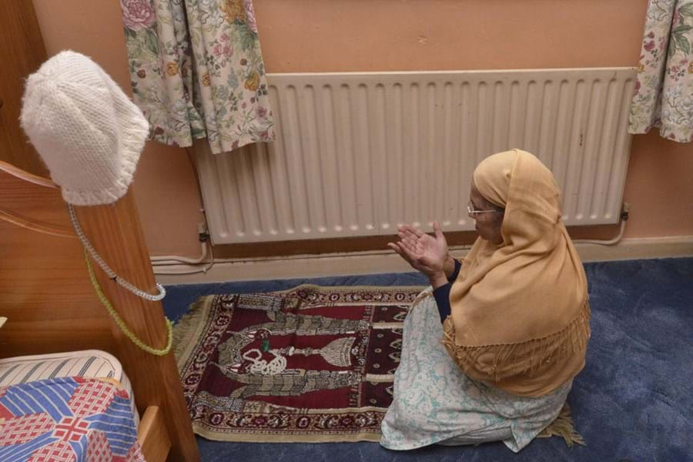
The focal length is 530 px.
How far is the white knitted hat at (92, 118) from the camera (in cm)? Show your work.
Edge pixels: (46, 61), (125, 194)
Real span ≈ 22.3 cm
Span in the image = √((125 − 46)² + (194 − 61)²) = 155 px
Distance = focal length × real span ÷ span in the image = 530 × 22.3 ÷ 155 = 76.3 cm
